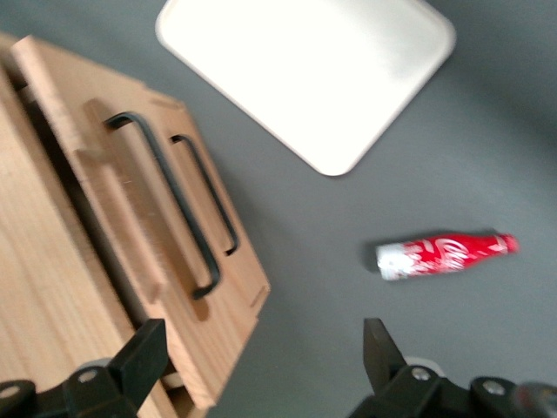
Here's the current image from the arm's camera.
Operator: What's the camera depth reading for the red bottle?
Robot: 47.2 cm
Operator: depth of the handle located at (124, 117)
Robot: 27.6 cm
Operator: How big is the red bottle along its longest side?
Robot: 20.4 cm
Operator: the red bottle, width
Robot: 5.3 cm
